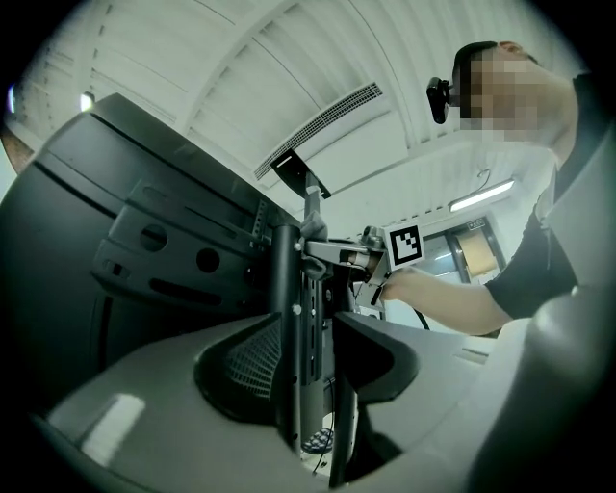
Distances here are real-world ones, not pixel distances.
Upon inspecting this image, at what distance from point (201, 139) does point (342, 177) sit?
64.11 inches

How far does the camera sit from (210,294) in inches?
5.85

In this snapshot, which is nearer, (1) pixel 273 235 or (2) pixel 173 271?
(2) pixel 173 271

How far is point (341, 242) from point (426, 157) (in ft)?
5.953

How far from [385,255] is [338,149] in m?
1.290

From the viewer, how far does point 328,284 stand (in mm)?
376

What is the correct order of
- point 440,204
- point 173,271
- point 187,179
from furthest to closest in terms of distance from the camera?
point 440,204 → point 187,179 → point 173,271

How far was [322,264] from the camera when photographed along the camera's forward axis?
0.238m

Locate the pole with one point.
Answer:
(282, 318)

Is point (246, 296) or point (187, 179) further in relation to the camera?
point (187, 179)

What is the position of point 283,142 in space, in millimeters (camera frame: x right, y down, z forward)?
(-213, -922, 1157)

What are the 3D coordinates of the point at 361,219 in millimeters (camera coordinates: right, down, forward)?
(1030, -466, 2644)

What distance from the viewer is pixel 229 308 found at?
0.161 meters

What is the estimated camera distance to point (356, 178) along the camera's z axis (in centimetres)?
142.6

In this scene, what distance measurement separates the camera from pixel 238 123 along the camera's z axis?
1.125 metres

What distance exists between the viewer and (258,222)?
1.004ft

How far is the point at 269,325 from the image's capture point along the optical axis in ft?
0.269

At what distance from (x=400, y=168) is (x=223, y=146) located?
6.608ft
